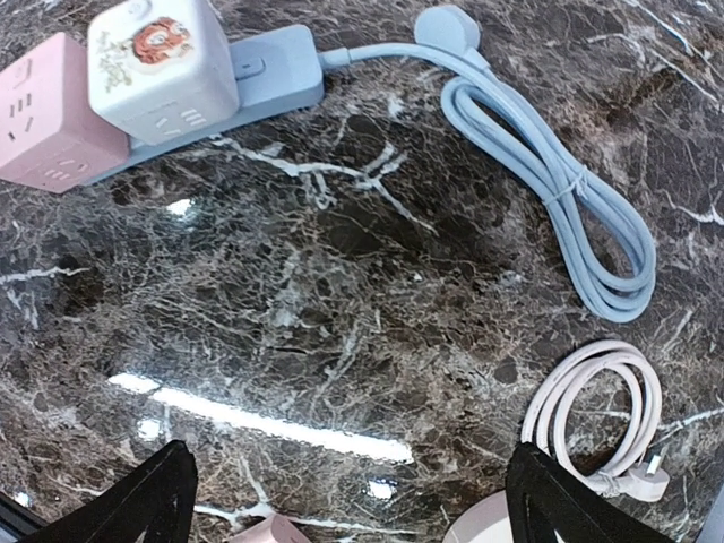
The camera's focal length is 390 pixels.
Question: In an unmirrored copy of the camera image, which side of the pink cube at (57, 144) would the blue power strip at (277, 68) appear on: right or left?
(1) left (2) right
Answer: (2) right

Question: If the white cube at (162, 82) drifted to the right in the image, would it gain clearance from the blue power strip at (277, 68)?
(1) no (2) yes
Answer: (1) no

